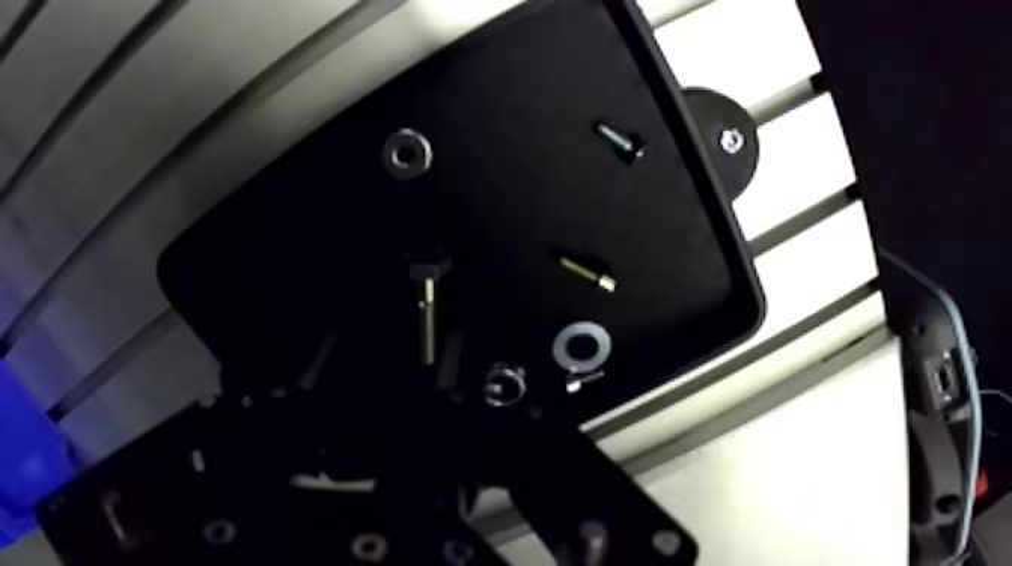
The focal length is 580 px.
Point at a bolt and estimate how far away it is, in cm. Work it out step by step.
Position in the image: (627, 143)
Edges: (610, 126), (641, 157)
Apparent span = √((641 − 610)² + (157 − 126)²) = 44 px
Actual span ≈ 1.5 cm
Depth = focal length × actual span ÷ apparent span = 580 × 1.5 ÷ 44 = 19.8 cm
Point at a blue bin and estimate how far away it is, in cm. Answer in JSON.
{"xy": [36, 467], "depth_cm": 23.1}
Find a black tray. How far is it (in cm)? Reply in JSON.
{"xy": [282, 274], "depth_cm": 21.4}
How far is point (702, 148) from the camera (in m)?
0.180
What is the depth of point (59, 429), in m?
0.257
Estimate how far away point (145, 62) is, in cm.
17.5
